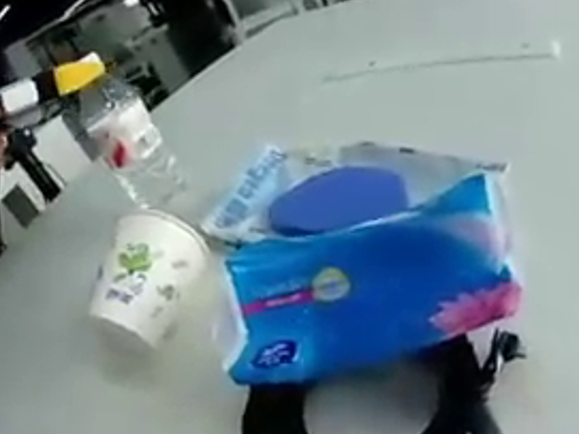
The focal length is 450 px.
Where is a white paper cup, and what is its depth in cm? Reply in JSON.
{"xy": [157, 261], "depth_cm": 27.4}
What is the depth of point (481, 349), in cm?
19.1
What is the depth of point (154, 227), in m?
0.281
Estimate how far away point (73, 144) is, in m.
1.988
